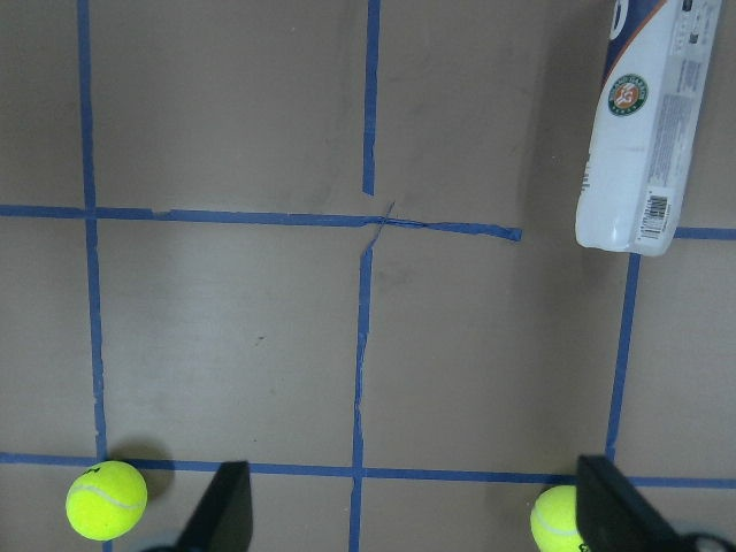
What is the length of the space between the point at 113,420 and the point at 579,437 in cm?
44.1

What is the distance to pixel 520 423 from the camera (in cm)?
50.3

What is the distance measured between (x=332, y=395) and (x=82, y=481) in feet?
0.753

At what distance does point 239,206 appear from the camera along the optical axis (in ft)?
1.547

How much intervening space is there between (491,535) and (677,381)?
229mm

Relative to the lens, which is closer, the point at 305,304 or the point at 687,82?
the point at 687,82

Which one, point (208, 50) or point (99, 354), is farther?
point (99, 354)

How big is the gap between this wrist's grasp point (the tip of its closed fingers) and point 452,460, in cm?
37.4

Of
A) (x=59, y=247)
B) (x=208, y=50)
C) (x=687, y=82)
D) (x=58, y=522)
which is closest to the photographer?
(x=687, y=82)

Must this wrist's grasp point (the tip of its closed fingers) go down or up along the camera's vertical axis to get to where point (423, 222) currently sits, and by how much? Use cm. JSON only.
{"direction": "up", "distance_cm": 10.5}

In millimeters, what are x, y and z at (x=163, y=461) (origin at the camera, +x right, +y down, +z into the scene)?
(-198, 178, 513)

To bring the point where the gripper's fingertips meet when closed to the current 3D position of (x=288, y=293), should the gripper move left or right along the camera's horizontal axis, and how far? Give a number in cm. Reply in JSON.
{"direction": "left", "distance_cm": 8.6}

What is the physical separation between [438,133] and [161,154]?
241mm

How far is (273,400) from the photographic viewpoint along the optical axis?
1.645 feet

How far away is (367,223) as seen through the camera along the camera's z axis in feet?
1.550

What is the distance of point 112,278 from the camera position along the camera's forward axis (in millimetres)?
483

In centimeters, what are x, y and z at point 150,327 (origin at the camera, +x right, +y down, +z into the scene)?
(-20.2, 4.7, 49.1)

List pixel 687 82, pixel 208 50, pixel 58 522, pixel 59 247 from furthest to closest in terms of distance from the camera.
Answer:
pixel 58 522, pixel 59 247, pixel 208 50, pixel 687 82

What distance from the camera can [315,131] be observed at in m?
0.461

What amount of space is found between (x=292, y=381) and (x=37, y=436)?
10.00 inches

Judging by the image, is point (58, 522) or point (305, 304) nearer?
point (305, 304)

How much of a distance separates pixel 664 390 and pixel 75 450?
0.560m

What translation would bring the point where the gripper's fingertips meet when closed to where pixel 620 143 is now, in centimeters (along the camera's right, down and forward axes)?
(17.5, -15.7, 24.0)

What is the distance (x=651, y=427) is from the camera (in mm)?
502

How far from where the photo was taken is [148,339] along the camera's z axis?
1.617ft

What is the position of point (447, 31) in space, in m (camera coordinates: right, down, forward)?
(0.065, -0.204, 0.446)

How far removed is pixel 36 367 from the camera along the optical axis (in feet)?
1.637
